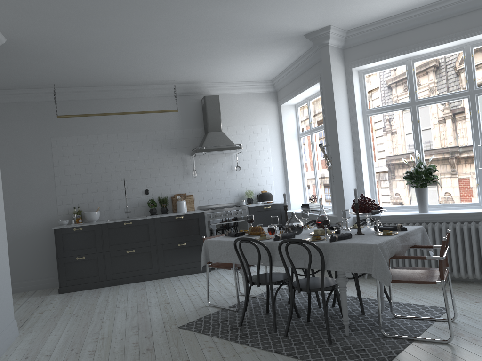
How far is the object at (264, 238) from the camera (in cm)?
423.6
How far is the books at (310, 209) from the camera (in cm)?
716.4
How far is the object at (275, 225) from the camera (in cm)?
431.1
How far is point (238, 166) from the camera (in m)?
7.801
